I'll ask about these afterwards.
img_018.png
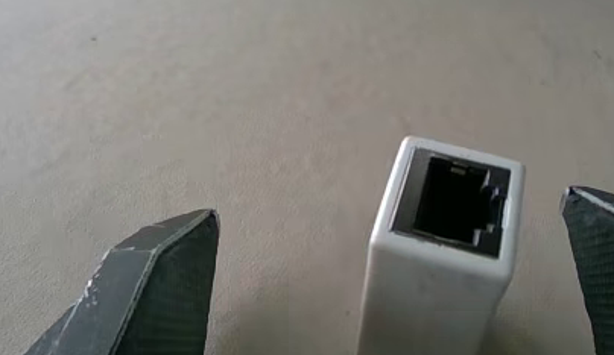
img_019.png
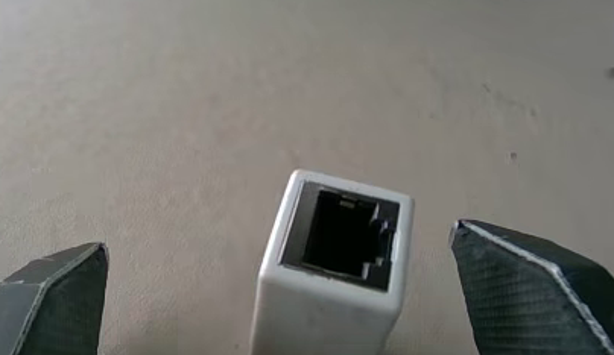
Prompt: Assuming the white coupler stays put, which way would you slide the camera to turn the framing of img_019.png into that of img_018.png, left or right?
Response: left

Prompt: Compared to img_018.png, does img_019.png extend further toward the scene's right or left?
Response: right

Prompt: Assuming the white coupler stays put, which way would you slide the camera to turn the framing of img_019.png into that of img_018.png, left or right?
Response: left

